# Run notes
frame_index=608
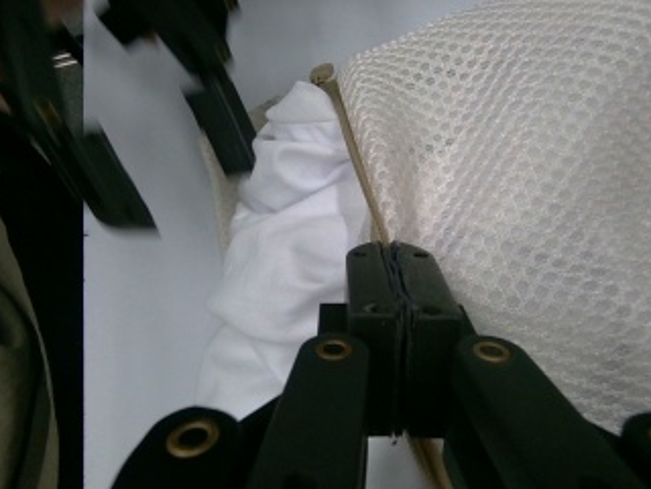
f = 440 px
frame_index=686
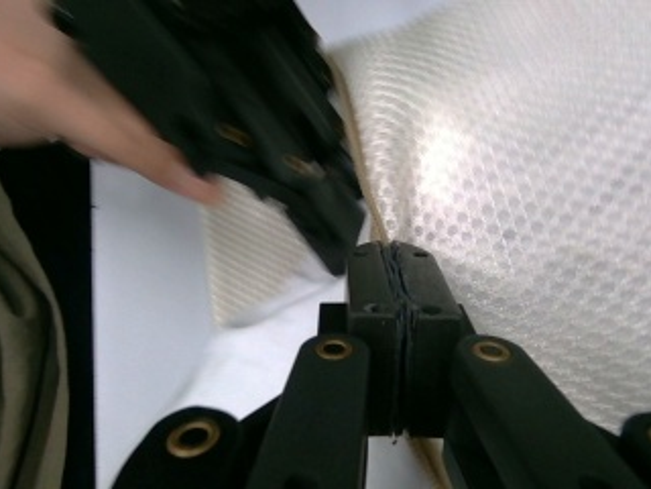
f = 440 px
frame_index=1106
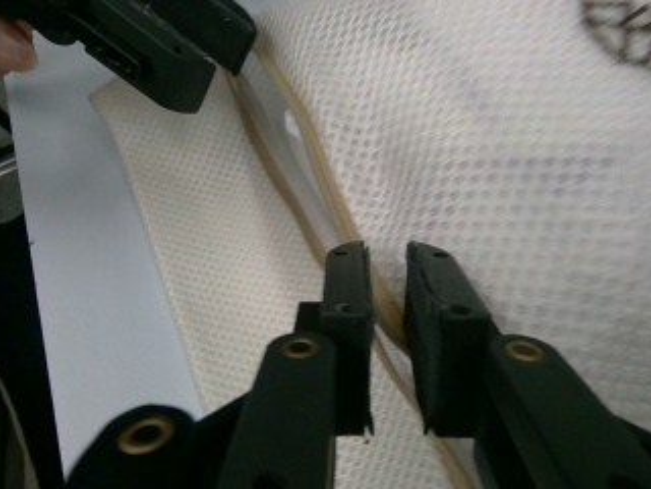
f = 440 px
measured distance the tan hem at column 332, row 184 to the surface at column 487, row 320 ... 0.081 meters
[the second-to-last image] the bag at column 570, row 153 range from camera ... 0.151 meters
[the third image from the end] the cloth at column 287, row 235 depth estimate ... 0.165 meters
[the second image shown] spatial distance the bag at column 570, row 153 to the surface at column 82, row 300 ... 0.330 meters
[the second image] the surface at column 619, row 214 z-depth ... 0.138 meters
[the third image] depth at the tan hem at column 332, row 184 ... 0.142 meters
